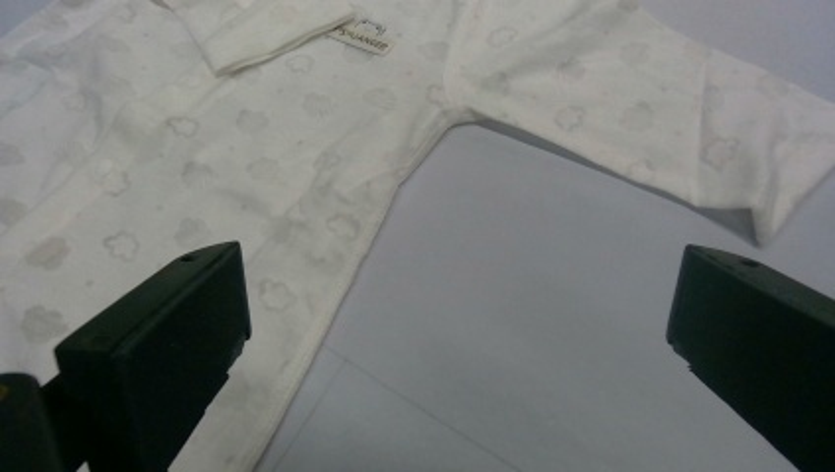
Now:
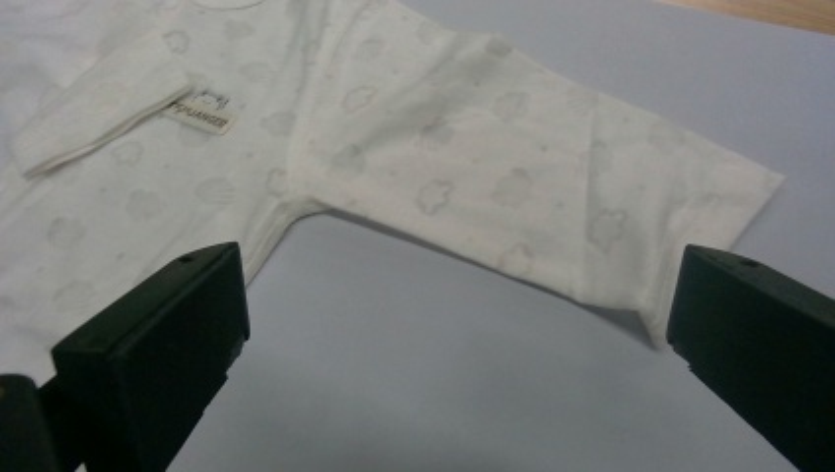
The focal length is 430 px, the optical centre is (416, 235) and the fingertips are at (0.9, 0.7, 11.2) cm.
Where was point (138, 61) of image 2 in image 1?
out of view
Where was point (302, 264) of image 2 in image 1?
[459, 160]
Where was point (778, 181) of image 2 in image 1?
out of view
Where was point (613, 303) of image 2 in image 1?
[727, 205]
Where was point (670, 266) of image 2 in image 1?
[775, 182]
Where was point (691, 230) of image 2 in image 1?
[793, 159]
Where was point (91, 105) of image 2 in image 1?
[270, 21]
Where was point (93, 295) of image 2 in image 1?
[279, 170]
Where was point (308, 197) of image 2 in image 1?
[466, 107]
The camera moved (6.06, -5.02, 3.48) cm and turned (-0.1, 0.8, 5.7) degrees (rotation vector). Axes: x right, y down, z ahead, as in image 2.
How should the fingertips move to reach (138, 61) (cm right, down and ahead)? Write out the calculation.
In image 1: out of view, so can't triangulate
Estimated depth ~ 21.6 cm
Right of the camera = (x - centre x) * depth / focal length = (138 - 416) * 21.6 / 430 = -14.0 cm
Down from the camera = (y - centre y) * depth / focal length = (61 - 235) * 21.6 / 430 = -8.7 cm
From the fingertips = (right, down, depth) - fingertips = (-14.0, -8.7, 21.6) - (0.9, 0.7, 11.2) = (-14.9, -9.4, 10.4) cm
Between the fingers? no
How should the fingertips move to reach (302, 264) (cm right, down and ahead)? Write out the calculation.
In image 1: (459, 160)
Lens distortion: small
With the camera's turn undone = (459, 160) rotated by (0.1, -0.8, -5.7) degrees = (445, 156)
Shift in x = 445 - 302 = 143 px
Pixels from centre = 445 - 416 = 29 px
Depth = (focal length * move right - pixels from centre * move ahead) / shift = (430 * 6.06 - 29 * 3.48) / 143 = (2605.8 - 100.92) / 143 = 2504.88 / 143 = 17.5 cm
Right of the camera = (x - centre x) * depth / focal length = (302 - 416) * 17.5 / 430 = -4.6 cm
Down from the camera = (y - centre y) * depth / focal length = (264 - 235) * 17.5 / 430 = 1.2 cm
From the fingertips = (right, down, depth) - fingertips = (-4.6, 1.2, 17.5) - (0.9, 0.7, 11.2) = (-5.5, 0.5, 6.3) cm
Between the fingers? no
